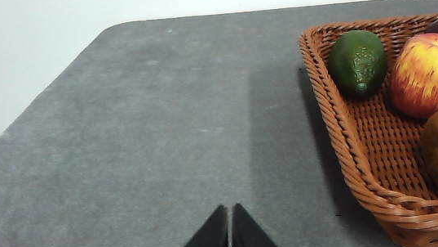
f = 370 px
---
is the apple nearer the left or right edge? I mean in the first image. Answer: right
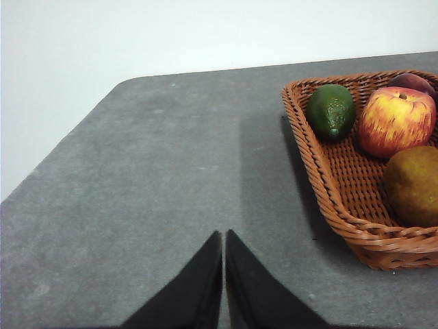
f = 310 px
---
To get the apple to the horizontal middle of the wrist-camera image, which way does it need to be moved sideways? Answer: left
